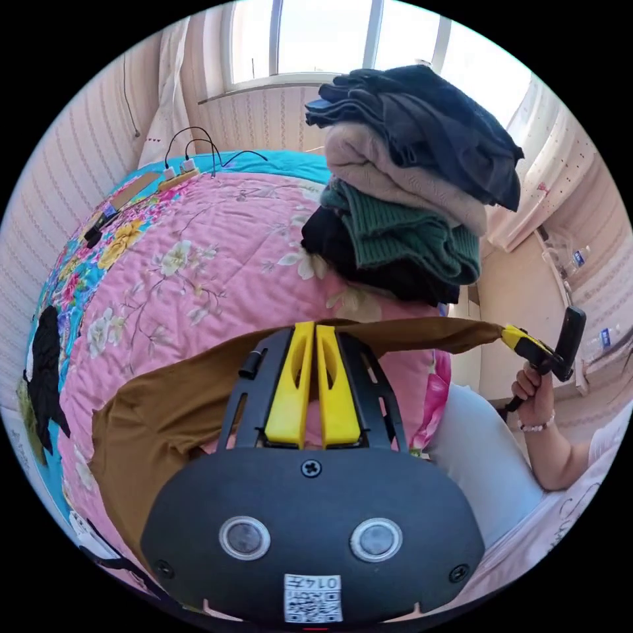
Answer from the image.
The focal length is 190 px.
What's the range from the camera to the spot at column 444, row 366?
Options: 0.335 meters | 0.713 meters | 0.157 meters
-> 0.335 meters
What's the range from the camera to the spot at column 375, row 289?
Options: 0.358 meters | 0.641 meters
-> 0.358 meters
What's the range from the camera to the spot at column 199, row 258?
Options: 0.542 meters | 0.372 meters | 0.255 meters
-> 0.372 meters
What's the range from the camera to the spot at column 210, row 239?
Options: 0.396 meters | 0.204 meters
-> 0.396 meters
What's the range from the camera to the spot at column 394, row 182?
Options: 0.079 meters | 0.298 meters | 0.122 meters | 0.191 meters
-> 0.191 meters
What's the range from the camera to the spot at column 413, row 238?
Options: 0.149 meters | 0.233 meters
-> 0.233 meters
